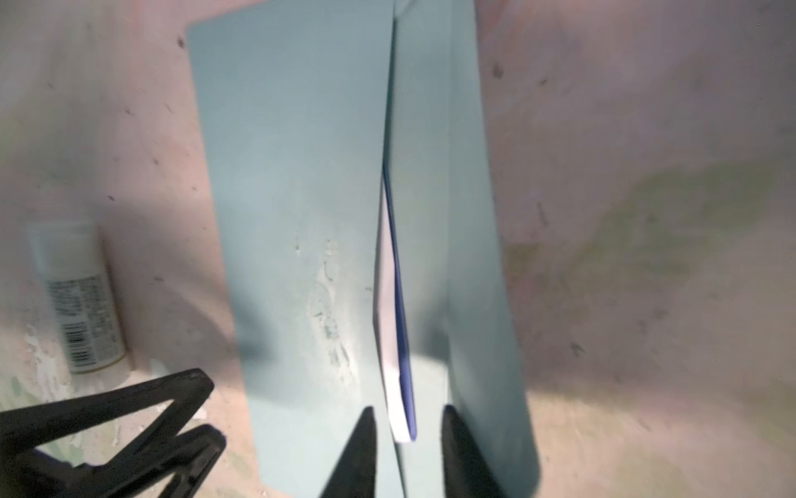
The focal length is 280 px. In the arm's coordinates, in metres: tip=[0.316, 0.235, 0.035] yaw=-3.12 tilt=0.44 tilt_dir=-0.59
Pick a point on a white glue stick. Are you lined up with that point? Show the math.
White glue stick: pixel (76, 239)
Spot straight below the gripper: (422, 379)
Offset right in the image ≈ -0.192 m
Offset up in the image ≈ 0.048 m
Image right, in the arm's axes = (cos(yaw), sin(yaw)) = (cos(-3.12), sin(-3.12)) = (-1.000, -0.022)
Image up, in the arm's axes = (-sin(yaw), cos(yaw)) = (0.022, -1.000)
Move = offset right × image right + offset up × image up = -0.192 × (-1.000, -0.022) + 0.048 × (0.022, -1.000) = (0.193, -0.044) m
Target = tip + move = (0.316, 0.235) + (0.193, -0.044) = (0.509, 0.191) m
Distance to move = √(0.193² + (-0.044)²) = 0.198 m
Lined up (within 0.02 m)? 0.198 ≥ 0.02, so no
